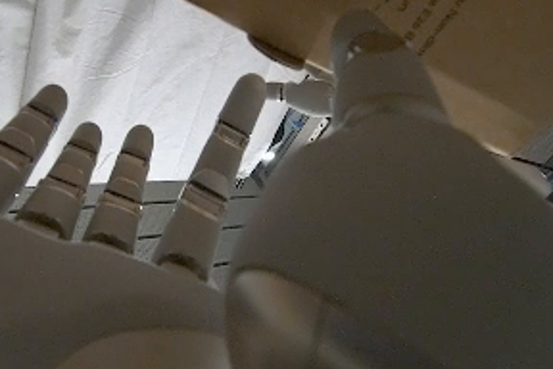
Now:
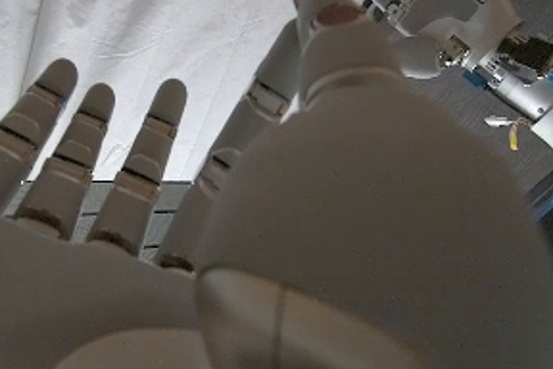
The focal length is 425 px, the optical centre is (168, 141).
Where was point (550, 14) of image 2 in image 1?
hidden
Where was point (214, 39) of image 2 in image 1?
[193, 55]
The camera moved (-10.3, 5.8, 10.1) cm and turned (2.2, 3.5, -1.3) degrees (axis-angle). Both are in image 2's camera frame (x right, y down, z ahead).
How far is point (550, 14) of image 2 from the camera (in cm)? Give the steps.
Match in image 1: hidden, so can't triangulate
Depth by eye ~ 157.6 cm
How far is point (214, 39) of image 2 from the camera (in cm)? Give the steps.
Match in image 1: (193, 55)
Lens distortion: small, but non-square pixels can throw off triangulation
Depth by eye ~ 96.1 cm
